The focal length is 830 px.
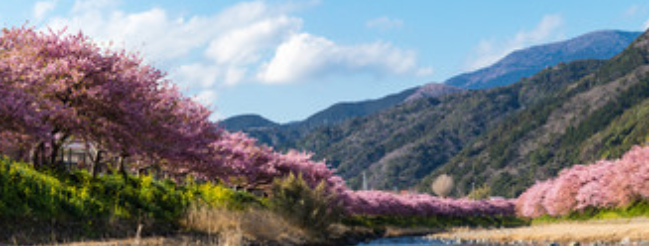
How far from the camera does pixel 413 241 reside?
64.5 m

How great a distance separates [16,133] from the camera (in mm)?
33334

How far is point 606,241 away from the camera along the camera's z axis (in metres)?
42.3

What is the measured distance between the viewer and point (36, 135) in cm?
3216

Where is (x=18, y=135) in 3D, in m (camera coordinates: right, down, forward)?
(-12.05, 0.53, 33.97)

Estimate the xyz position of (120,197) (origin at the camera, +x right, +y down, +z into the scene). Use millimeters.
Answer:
(-8855, 3259, 36881)

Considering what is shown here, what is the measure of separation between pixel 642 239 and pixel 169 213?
22.8 m

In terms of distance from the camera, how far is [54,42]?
3806 centimetres

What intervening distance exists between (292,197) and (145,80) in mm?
11429

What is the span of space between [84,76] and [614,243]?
87.7 feet

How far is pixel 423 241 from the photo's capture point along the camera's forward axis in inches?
2526

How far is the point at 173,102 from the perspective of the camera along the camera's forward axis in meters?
48.6

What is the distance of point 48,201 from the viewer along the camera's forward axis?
30610 millimetres

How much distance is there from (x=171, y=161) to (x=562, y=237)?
73.3ft

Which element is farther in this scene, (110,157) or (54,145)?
(110,157)

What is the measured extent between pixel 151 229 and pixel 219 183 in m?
24.0

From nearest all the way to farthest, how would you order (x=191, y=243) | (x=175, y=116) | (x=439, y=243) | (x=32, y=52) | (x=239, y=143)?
(x=191, y=243) < (x=32, y=52) < (x=175, y=116) < (x=439, y=243) < (x=239, y=143)

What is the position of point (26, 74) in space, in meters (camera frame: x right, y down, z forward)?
(-11.69, -1.90, 33.88)

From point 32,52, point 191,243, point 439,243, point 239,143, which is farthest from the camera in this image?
point 239,143

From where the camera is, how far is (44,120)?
3529 centimetres

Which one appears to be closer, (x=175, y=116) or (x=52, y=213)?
(x=52, y=213)

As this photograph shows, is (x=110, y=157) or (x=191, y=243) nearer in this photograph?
(x=191, y=243)

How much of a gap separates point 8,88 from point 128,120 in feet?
27.1
